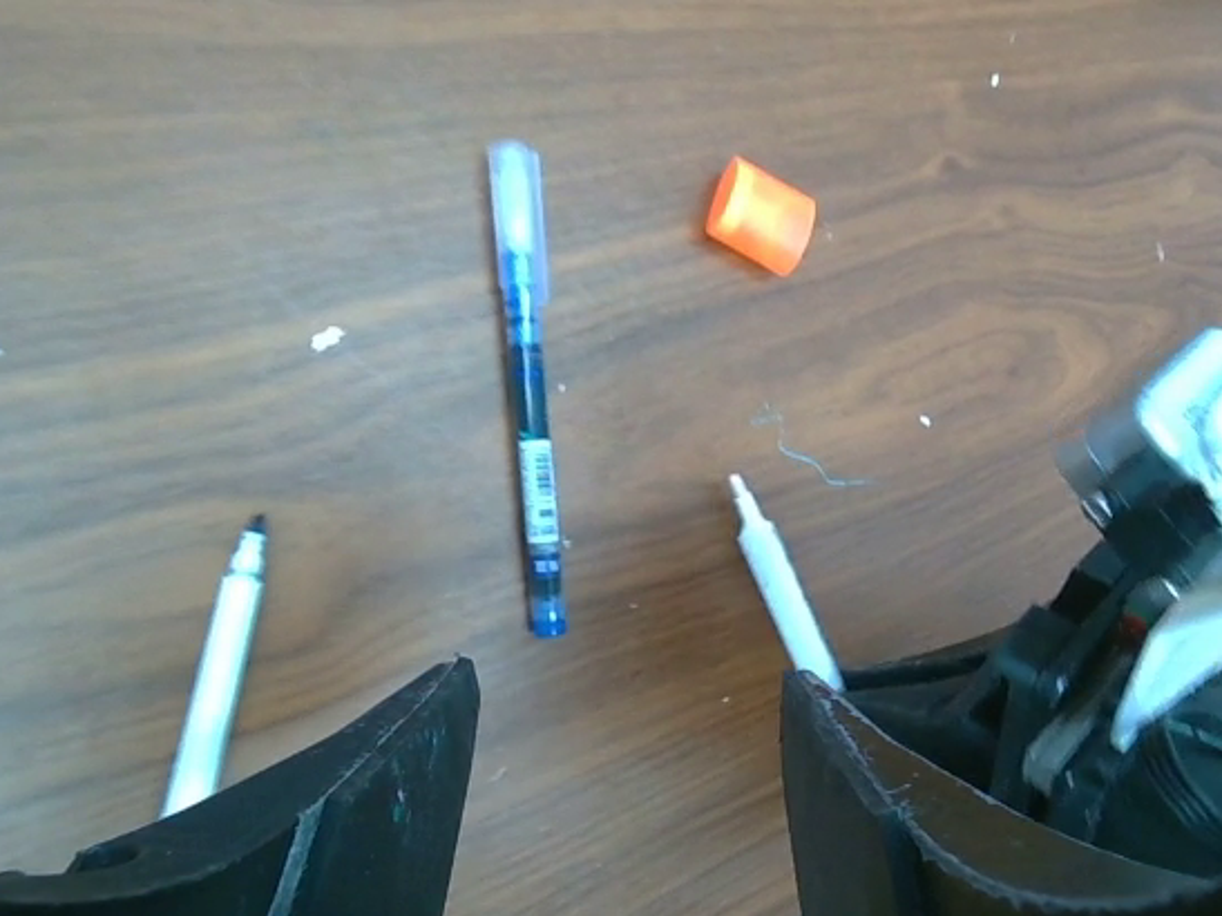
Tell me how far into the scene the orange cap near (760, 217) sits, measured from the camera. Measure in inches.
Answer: approx. 10.9 in
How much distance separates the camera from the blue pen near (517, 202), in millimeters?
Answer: approx. 246 mm
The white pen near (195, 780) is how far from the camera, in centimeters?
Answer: approx. 21.6 cm
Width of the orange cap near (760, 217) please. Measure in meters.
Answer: approx. 0.033 m
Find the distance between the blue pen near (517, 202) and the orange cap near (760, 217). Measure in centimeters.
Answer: approx. 7.8 cm
